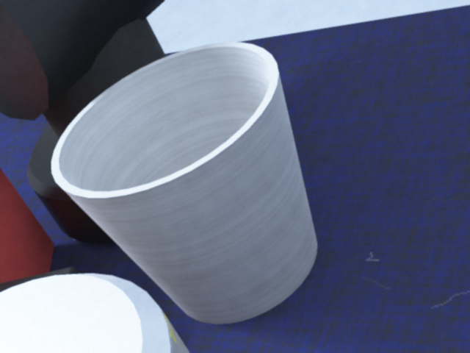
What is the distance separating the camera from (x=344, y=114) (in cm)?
40.0

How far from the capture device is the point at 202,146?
0.351m

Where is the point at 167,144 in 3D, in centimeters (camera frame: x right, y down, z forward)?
(-2.8, -1.3, 34.8)

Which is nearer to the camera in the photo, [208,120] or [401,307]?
[401,307]

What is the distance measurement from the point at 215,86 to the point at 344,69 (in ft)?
0.381

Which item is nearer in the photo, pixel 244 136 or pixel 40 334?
pixel 40 334

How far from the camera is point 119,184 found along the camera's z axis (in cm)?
33.5

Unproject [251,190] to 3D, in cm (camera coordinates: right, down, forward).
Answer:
(0.5, 0.5, 28.2)

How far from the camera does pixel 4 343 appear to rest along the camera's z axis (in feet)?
0.584

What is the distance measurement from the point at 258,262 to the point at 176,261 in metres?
0.029

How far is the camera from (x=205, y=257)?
292 millimetres

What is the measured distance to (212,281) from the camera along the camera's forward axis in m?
0.301

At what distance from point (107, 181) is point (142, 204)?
62 millimetres

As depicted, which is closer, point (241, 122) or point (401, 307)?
point (401, 307)

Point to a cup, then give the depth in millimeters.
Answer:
(208, 210), 277 millimeters

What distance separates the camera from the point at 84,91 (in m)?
0.365

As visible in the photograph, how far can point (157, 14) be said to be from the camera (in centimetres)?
230.5

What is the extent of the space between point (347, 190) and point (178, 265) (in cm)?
9.3
